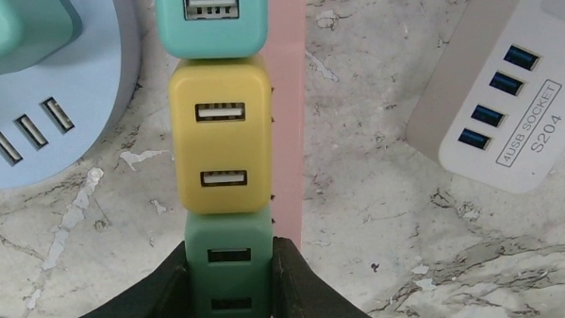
How far must I translate sideways so my jaws align with the white power strip located at (553, 26) in centimetres? No need to be exact. Positive means left.
-11

Can you confirm the jaws are lined up with the pink power strip located at (283, 50) to within 2.7 cm? Write 1 for yes and 0 for no.
0

What advance is still needed to bring the fingertips level with the pink power strip located at (283, 50) in centimetres? No need to be exact.
5

Measured only along the gripper's pointing direction, how far away from the fingertips is the white power strip located at (553, 26) in centimetres? No need to be exact.
5

